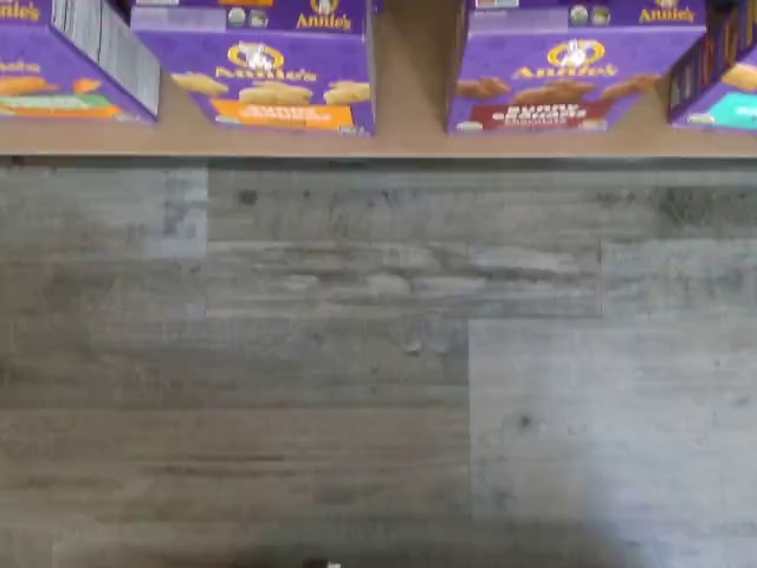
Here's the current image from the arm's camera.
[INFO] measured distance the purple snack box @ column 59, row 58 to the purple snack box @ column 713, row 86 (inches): 18
